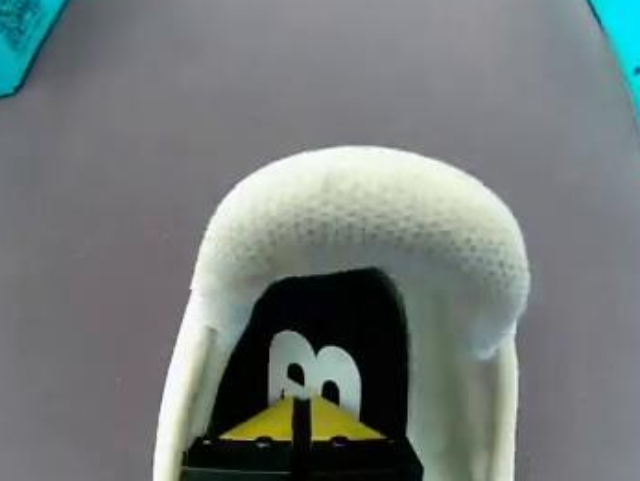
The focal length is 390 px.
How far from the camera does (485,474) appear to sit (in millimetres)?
64

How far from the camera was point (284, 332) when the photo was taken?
0.105 metres

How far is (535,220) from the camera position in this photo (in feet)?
0.561

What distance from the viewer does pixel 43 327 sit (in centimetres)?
14.2

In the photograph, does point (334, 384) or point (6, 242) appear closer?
point (334, 384)

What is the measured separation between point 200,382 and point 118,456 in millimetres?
110

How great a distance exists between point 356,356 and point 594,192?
0.173m

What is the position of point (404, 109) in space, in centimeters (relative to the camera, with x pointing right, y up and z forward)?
(4.2, 6.4, 18.0)

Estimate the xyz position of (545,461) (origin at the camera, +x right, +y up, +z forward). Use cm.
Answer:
(11.0, -10.5, 14.2)

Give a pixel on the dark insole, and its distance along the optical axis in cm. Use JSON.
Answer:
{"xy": [314, 338], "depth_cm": 10.6}

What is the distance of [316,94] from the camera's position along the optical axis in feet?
0.586

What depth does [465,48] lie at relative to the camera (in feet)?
0.640

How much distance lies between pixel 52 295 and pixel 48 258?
0.018m

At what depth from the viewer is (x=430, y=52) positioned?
191 millimetres

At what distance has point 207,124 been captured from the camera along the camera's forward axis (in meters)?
0.171

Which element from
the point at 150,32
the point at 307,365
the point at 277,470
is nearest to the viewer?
the point at 277,470

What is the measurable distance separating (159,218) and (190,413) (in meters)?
0.110

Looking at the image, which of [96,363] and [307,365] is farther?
[96,363]
